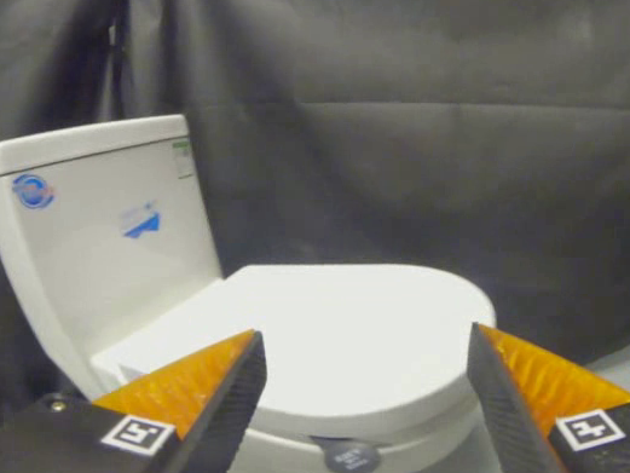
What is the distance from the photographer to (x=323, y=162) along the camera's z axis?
67.3 centimetres

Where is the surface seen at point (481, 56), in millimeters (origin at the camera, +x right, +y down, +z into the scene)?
(245, -306, 496)

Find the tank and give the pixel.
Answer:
(97, 219)

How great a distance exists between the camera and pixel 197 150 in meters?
0.752

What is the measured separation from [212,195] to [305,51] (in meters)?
0.367

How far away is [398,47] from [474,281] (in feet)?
1.531

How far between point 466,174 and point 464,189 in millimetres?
27

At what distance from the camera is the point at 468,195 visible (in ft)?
1.933

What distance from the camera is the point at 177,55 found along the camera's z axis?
691 millimetres

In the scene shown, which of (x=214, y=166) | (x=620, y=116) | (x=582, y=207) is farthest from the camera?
(x=214, y=166)

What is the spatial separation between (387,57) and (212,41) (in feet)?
1.160

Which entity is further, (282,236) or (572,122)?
(282,236)

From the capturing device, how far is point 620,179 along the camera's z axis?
0.483 m

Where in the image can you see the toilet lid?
(339,334)

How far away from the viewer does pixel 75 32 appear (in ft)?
1.820

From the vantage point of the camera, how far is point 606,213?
0.513 meters

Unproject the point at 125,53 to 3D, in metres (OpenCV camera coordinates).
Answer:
(-0.420, -0.417, 0.687)

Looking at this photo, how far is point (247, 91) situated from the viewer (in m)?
0.682

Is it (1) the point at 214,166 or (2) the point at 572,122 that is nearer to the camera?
(2) the point at 572,122
